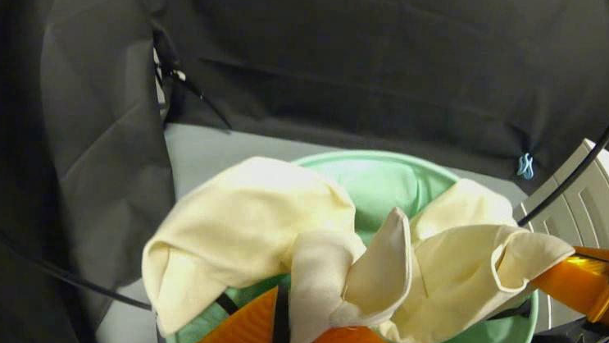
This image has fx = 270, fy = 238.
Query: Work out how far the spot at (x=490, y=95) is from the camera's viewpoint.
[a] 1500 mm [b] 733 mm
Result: [b] 733 mm
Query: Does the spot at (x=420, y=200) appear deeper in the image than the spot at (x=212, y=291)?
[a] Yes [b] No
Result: [a] Yes
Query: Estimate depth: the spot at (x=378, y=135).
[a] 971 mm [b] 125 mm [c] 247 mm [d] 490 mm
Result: [a] 971 mm
